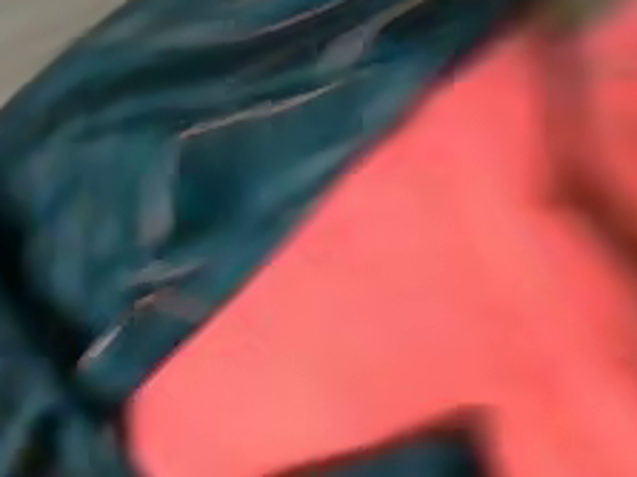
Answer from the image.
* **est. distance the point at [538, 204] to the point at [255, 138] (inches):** 3.8
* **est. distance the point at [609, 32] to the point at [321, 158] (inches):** 3.7
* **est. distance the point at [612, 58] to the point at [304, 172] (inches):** 3.9
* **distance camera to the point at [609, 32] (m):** 0.258
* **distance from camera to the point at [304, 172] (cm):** 29.3
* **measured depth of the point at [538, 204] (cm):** 25.2
